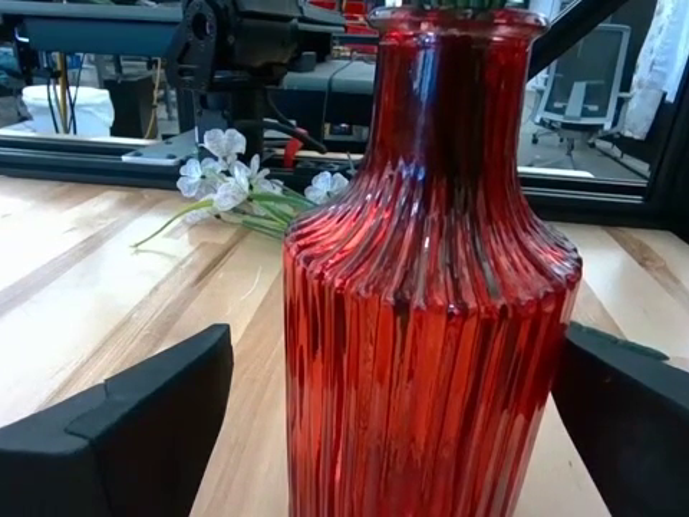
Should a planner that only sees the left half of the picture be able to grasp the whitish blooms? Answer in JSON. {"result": "yes"}
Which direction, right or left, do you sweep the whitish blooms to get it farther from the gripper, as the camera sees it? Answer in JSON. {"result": "left"}
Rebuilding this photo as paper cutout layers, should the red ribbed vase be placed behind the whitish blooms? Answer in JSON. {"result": "no"}
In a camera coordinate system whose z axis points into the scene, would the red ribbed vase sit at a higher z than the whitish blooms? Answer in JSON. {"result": "no"}
